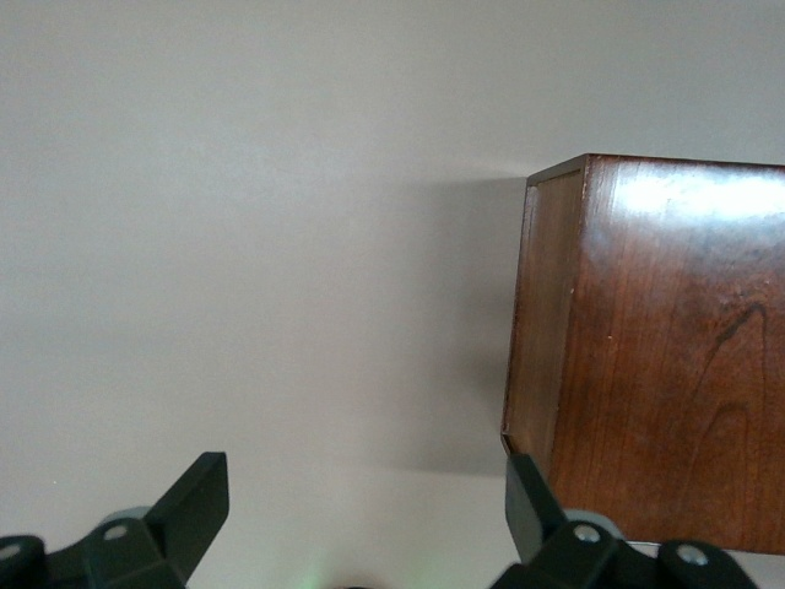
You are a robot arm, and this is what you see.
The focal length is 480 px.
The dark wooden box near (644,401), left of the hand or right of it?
right
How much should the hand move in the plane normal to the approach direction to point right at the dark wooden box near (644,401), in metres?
right by 0.227, then down by 0.049
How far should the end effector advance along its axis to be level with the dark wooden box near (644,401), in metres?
0.246
